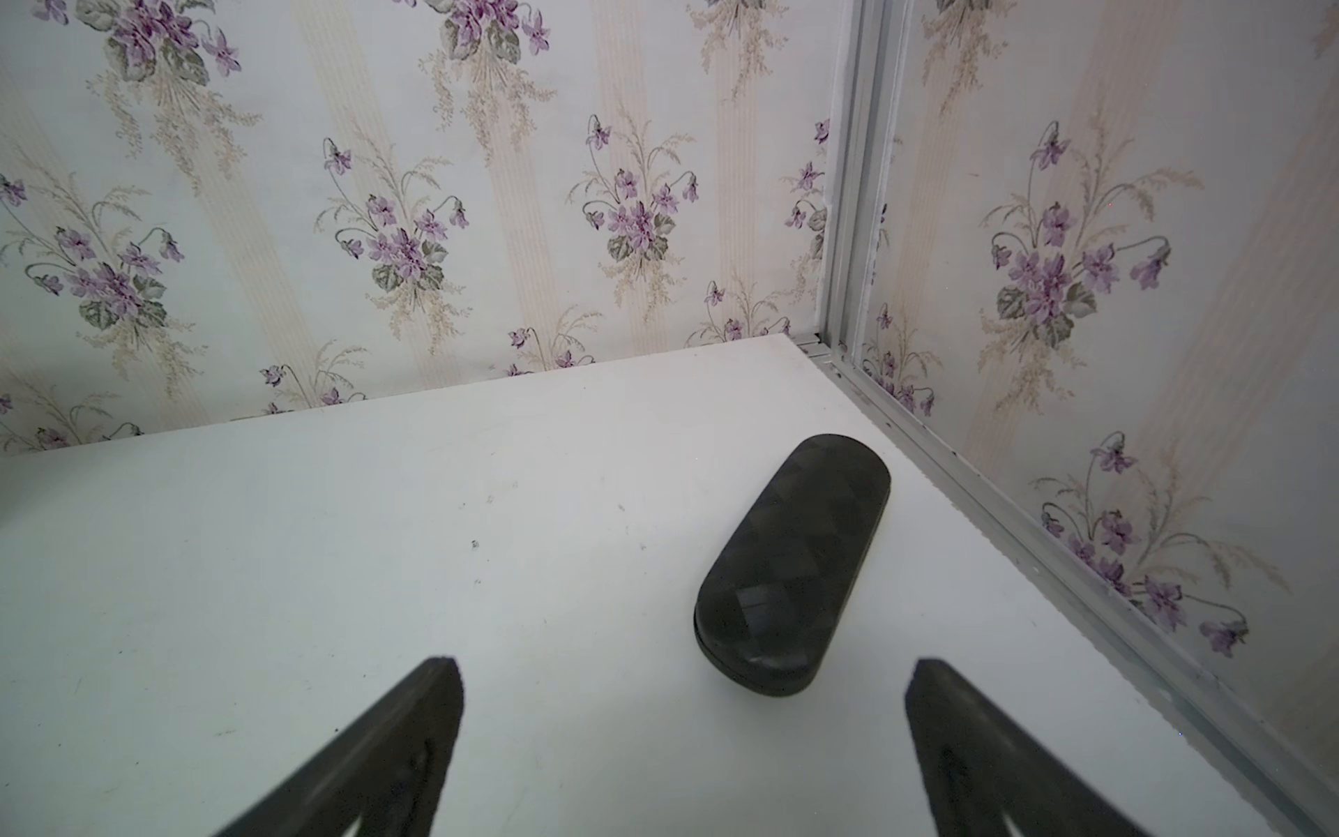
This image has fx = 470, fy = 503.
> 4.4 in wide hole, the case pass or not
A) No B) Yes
B) Yes
